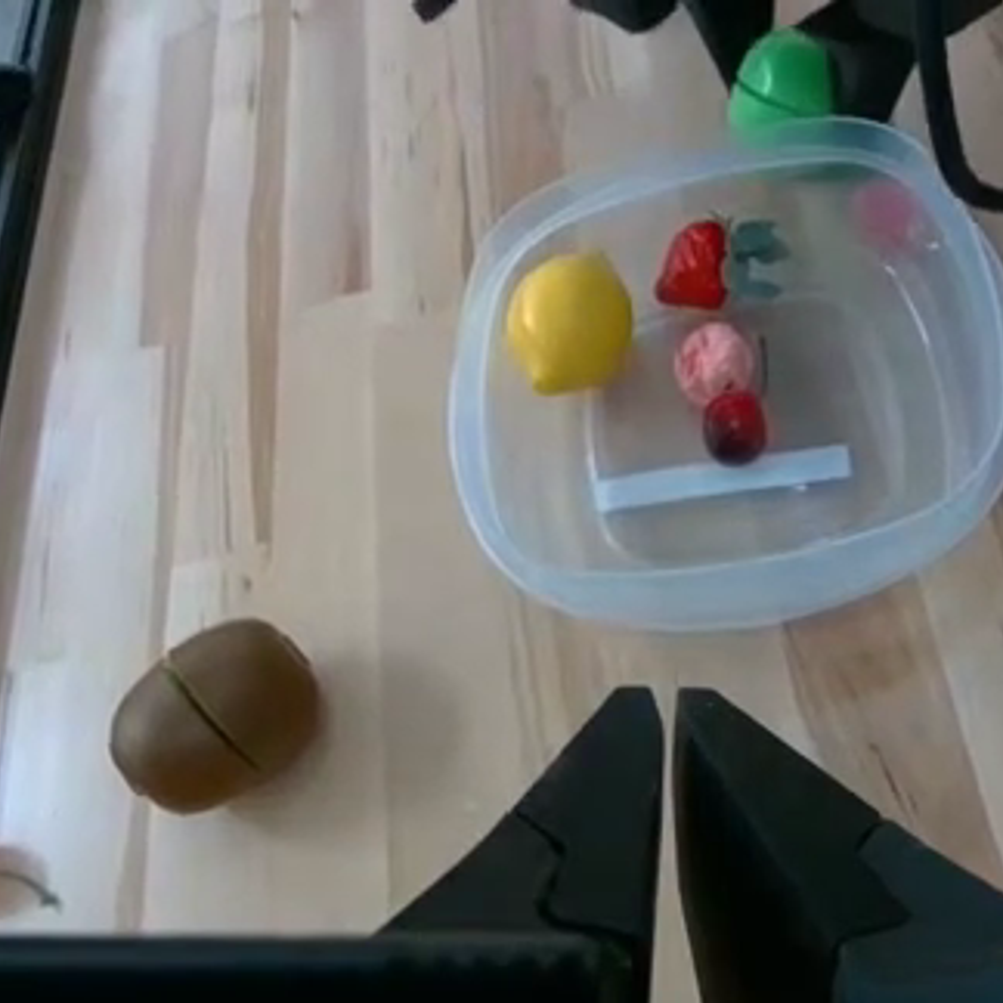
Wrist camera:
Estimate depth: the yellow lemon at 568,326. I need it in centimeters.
34.2
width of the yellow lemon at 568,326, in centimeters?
4.4
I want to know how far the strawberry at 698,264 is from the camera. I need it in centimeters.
34.4
